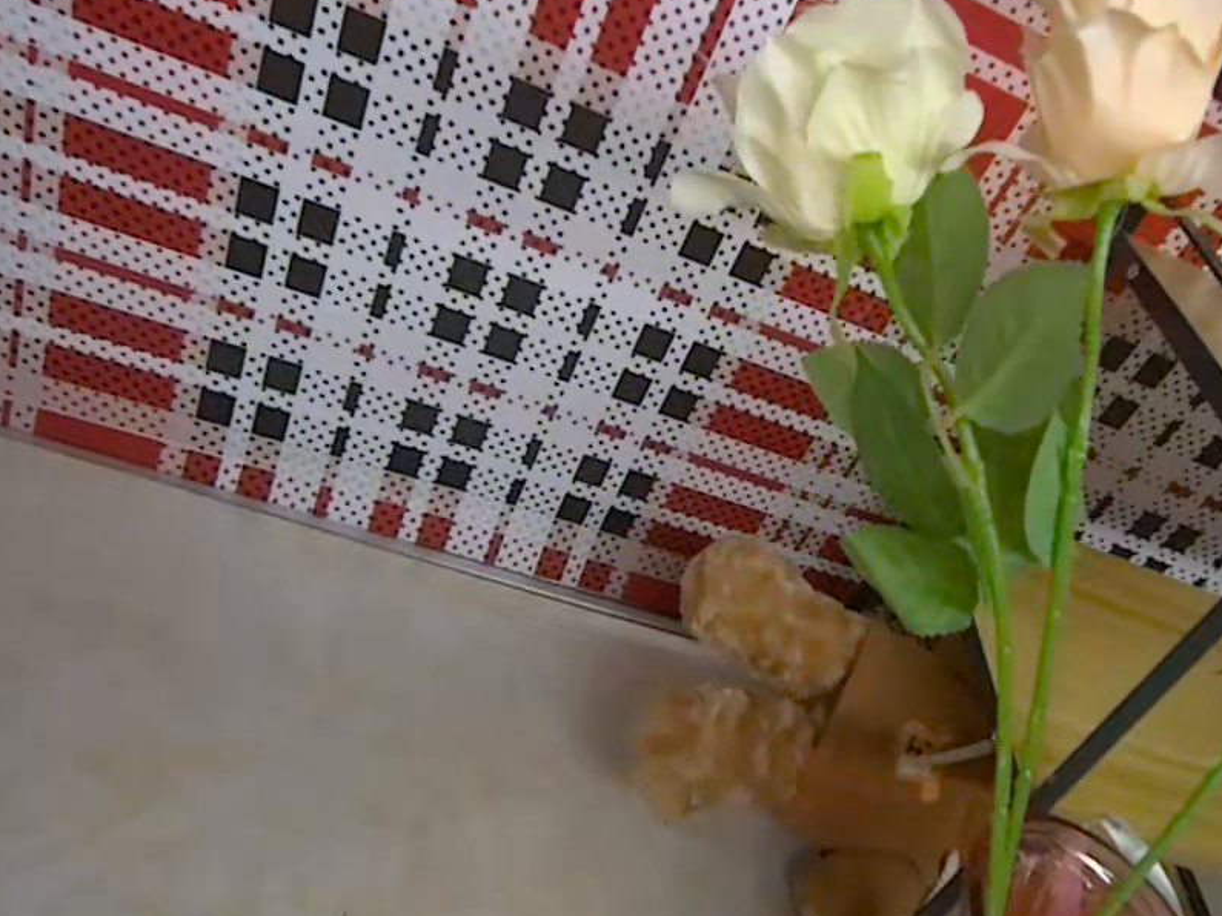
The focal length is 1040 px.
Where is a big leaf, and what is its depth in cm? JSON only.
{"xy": [1022, 351], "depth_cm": 25.8}
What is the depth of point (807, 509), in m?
0.689
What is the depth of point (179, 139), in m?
0.509
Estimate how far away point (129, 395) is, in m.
0.594
